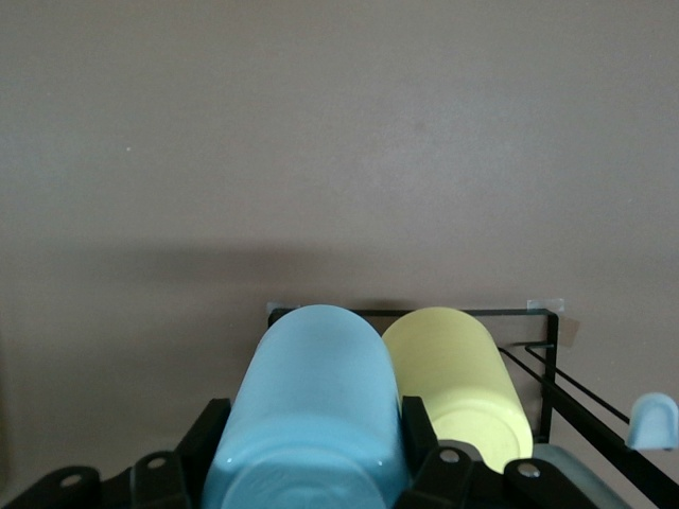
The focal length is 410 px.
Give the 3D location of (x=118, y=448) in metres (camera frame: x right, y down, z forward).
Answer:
(-0.187, 0.157, 0.339)

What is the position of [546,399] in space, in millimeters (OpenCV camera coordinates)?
(172, 118, 345)

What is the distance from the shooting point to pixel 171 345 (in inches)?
12.93

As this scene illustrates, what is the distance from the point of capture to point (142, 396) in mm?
333

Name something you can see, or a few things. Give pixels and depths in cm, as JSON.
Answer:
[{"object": "light blue cup", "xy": [310, 408], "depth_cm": 12.3}]

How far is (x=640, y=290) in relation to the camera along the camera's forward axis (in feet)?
1.105

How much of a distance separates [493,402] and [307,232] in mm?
190

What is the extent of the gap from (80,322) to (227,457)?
0.898 feet

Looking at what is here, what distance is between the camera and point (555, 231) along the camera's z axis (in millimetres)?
327

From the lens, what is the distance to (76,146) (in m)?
0.305

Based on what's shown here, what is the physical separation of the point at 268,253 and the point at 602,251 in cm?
26.8

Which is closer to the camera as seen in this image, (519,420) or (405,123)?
(519,420)

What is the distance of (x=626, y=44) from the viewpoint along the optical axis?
0.309 meters

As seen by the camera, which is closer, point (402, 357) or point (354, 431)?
point (354, 431)

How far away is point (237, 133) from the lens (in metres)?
0.308

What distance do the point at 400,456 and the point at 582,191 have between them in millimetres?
289

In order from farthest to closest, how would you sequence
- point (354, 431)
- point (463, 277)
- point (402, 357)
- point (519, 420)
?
point (463, 277) → point (402, 357) → point (519, 420) → point (354, 431)

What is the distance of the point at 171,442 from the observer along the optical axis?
13.38 inches
